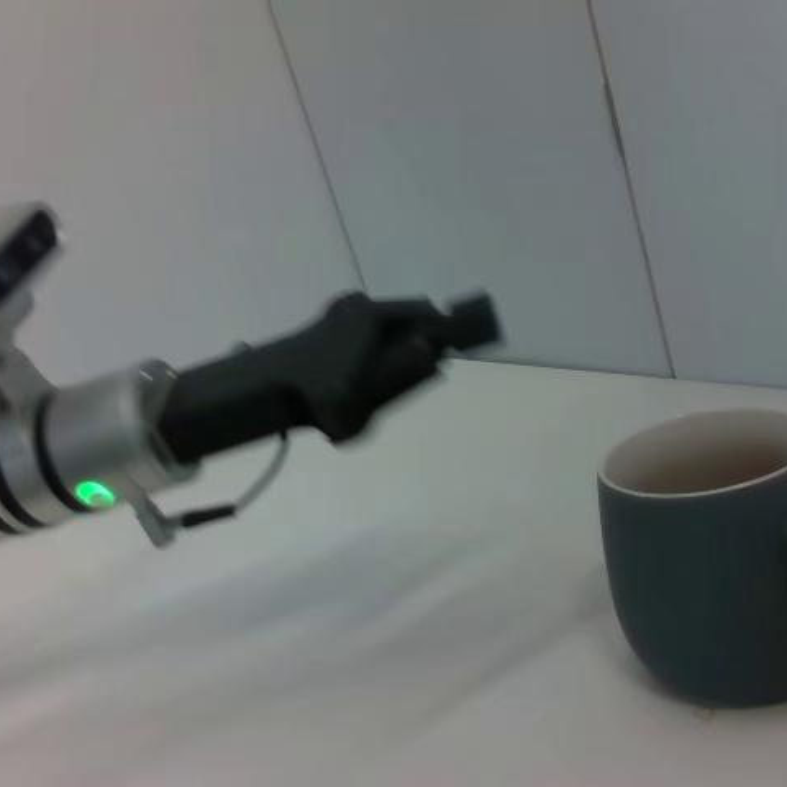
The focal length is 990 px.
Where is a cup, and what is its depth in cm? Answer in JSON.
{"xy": [738, 558], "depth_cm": 34.2}
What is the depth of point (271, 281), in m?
0.97
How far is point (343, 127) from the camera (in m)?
0.91
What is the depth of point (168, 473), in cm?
43.8
